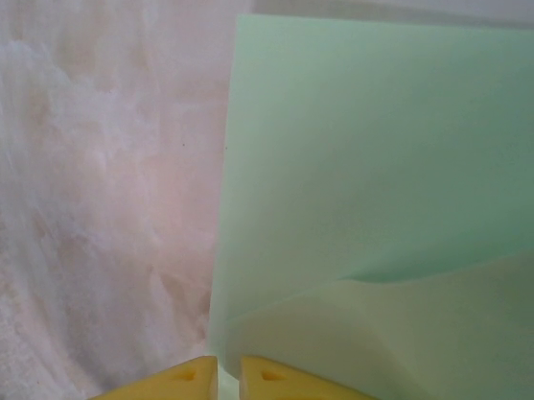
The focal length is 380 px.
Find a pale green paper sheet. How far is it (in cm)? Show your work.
Location: (380, 157)
Edge pixels: (371, 393), (391, 24)
Apparent size = √((391 − 371)² + (393 − 24)²) = 370 px
Physical size ≈ 6.1 cm
Distance from the camera = focal length × physical size ÷ apparent size = 380 × 6.1 ÷ 370 = 6.3 cm
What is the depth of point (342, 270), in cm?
6.7
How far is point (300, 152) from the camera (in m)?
0.07
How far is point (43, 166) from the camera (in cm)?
14.6
